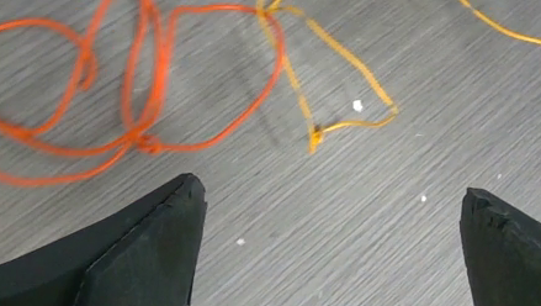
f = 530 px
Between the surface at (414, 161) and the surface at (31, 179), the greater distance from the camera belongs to the surface at (414, 161).
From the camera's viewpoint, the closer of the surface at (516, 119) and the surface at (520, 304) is the surface at (520, 304).
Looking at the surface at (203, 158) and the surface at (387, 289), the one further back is the surface at (387, 289).
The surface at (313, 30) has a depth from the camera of 23 centimetres.
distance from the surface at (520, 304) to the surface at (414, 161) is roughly 17 centimetres
